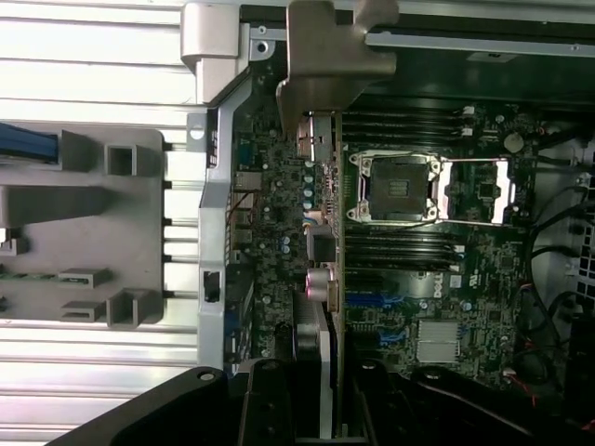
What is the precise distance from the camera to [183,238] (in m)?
0.393

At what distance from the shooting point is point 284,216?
371mm

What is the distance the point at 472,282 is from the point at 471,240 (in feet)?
0.146

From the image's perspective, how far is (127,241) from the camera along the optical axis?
0.386 m

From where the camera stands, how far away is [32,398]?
0.407 meters

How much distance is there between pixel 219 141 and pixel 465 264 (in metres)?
0.284

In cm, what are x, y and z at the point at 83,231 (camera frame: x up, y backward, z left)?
(-0.5, -38.4, 22.6)

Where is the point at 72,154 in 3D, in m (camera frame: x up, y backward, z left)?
(0.070, -0.351, 0.217)

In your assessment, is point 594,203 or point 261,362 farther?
point 594,203

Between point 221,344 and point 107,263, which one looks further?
point 107,263

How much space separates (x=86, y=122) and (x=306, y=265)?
0.274m

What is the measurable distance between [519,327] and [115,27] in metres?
0.525

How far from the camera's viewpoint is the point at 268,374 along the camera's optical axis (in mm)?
102

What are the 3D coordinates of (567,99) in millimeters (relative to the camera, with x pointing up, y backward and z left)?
(120, -340, -255)

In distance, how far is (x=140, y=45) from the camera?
37.2 centimetres

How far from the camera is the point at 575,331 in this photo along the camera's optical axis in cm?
34.1

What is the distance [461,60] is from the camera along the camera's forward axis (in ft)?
0.837

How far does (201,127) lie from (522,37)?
7.89 inches

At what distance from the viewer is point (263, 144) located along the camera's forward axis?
0.364 meters

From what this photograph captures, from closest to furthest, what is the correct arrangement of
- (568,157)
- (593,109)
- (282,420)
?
(282,420), (593,109), (568,157)

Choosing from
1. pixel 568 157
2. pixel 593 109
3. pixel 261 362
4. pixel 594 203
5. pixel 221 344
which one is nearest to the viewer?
pixel 261 362

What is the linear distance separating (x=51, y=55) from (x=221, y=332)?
34.9 cm

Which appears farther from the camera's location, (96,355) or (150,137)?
(96,355)
